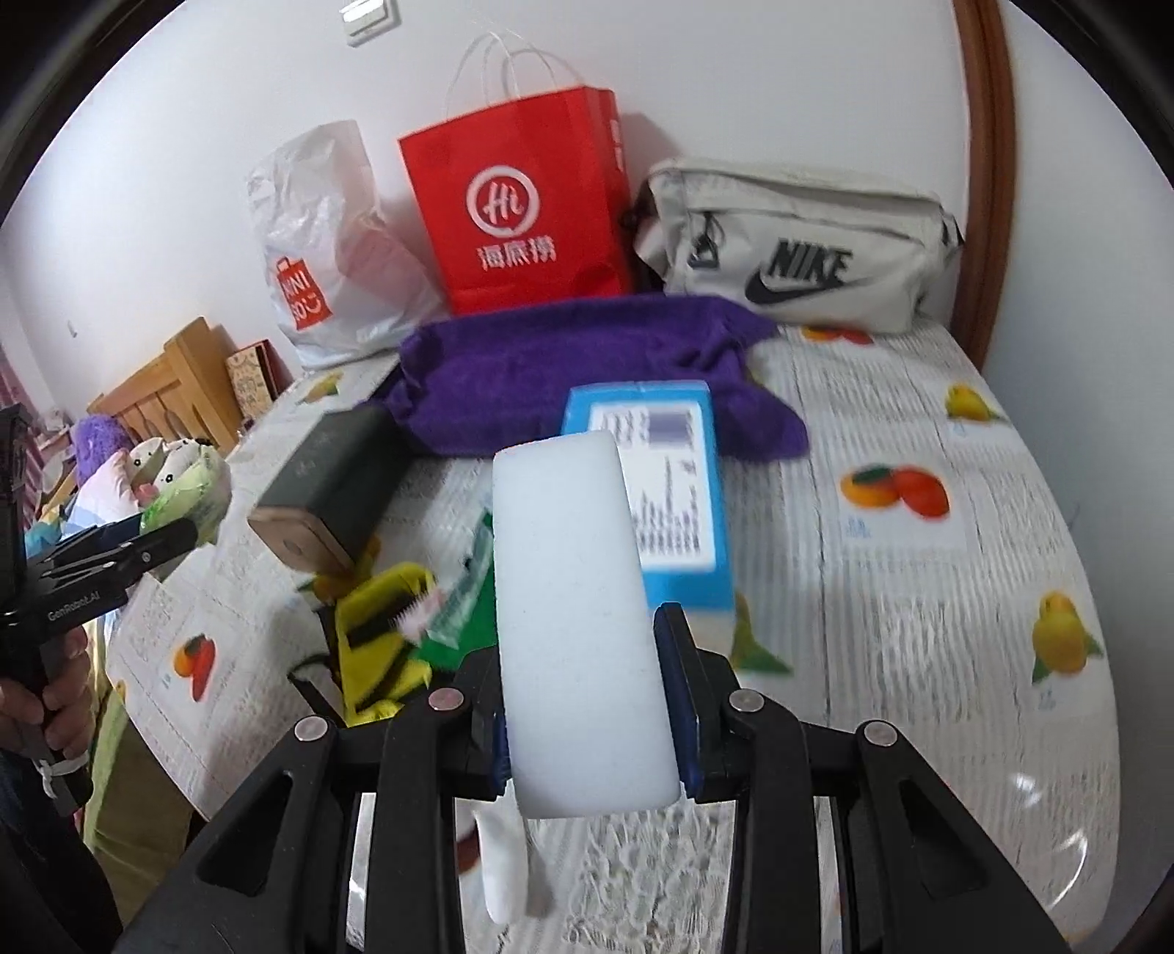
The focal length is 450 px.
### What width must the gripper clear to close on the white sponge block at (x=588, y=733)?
3.1 centimeters

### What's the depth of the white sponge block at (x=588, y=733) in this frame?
7.6 centimeters

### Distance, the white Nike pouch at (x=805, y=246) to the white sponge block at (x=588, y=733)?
46.2 centimeters

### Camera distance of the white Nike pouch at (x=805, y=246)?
36.5 centimeters

